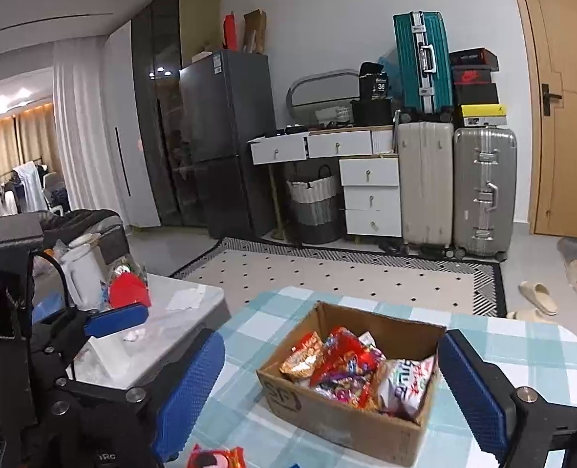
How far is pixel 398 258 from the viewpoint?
5.861 feet

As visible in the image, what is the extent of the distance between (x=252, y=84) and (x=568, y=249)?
2.860 metres

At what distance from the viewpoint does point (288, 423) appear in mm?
404

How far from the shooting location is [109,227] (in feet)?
6.208

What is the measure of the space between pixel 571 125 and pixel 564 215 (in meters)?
0.724

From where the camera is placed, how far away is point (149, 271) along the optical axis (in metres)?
2.416

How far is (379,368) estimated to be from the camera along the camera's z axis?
1.167ft

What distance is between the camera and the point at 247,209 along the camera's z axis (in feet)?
8.191

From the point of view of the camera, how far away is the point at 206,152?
2606 millimetres

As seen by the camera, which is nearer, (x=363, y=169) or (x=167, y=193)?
(x=363, y=169)

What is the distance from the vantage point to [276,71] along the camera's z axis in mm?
2507

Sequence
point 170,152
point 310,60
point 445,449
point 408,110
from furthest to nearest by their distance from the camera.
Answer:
point 170,152 > point 310,60 > point 408,110 > point 445,449

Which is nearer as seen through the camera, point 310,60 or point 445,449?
point 445,449

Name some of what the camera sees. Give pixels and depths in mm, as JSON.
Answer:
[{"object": "open cardboard box", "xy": [342, 424], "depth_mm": 310}, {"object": "red cookie pack", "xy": [216, 467], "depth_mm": 304}]

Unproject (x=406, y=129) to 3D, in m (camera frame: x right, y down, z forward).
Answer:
(0.670, -0.626, 1.587)

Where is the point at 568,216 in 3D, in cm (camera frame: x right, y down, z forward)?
(213.8, -18.5, 155.1)

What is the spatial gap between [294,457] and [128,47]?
4.091 metres

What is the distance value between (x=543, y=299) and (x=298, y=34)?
8.881 feet
